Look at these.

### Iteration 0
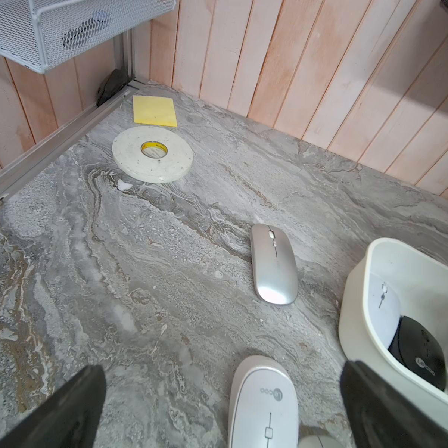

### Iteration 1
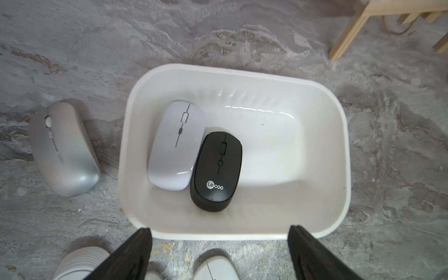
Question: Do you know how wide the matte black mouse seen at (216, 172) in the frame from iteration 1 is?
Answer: 2.2 in.

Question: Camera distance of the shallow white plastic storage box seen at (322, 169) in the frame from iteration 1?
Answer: 8.1 in.

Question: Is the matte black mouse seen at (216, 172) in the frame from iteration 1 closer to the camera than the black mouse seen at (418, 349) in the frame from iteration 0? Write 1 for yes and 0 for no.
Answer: 1

